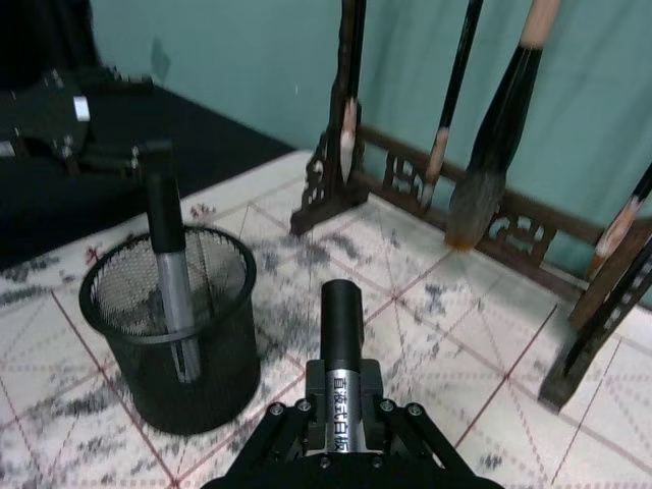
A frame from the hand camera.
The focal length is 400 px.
which one is more distant the pen holder seen at (173,351) or the spot at (401,470)
Tell me briefly.
=> The pen holder seen at (173,351), it's more distant.
which one is more distant the spot at (96,76) or the spot at (546,231)
Tell me briefly.
=> The spot at (96,76), it's more distant.
which one is more distant the spot at (613,264) or the spot at (488,373)
Tell me briefly.
=> The spot at (488,373), it's more distant.
which one is more distant the spot at (85,339) or the spot at (163,435)
Tell me briefly.
=> The spot at (85,339), it's more distant.
If you measured straight from the spot at (163,435) to the pen holder seen at (173,351) with a ruler, what would you get? (in inches) Tell me briefly.
=> Around 3.3 inches, point to point.
Find the real distance, not the image one, between the spot at (488,373) and the spot at (546,231). (in inches) Tell me briefly.
=> About 4.1 inches, straight-line.
